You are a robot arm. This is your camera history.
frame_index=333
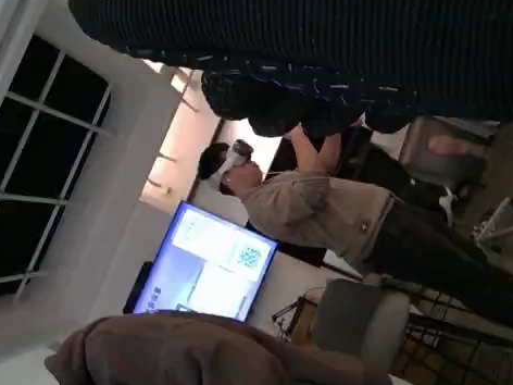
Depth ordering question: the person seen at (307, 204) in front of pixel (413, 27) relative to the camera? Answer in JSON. {"answer": false}
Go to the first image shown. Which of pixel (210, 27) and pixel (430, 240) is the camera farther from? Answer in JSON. {"answer": "pixel (430, 240)"}
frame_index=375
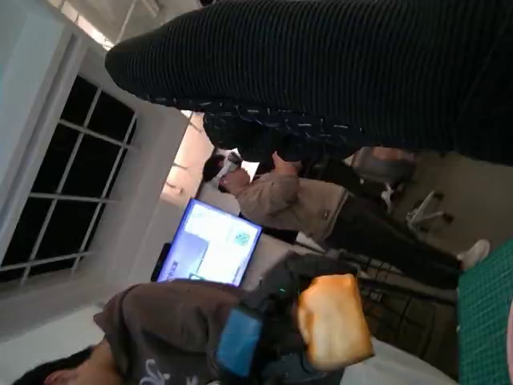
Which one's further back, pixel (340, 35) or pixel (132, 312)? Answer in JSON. {"answer": "pixel (132, 312)"}
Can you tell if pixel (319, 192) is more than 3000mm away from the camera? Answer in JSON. {"answer": false}
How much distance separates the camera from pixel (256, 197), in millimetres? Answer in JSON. {"answer_mm": 1410}
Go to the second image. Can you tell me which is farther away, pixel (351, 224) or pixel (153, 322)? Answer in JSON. {"answer": "pixel (351, 224)"}
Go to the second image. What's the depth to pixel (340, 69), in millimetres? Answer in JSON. {"answer_mm": 76}
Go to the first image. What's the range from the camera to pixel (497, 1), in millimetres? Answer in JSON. {"answer_mm": 56}
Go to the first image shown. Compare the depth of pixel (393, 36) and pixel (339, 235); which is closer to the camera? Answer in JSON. {"answer": "pixel (393, 36)"}
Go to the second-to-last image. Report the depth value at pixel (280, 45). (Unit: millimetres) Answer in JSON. {"answer_mm": 73}
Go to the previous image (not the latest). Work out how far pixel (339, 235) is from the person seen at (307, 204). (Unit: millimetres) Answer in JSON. {"answer_mm": 149}
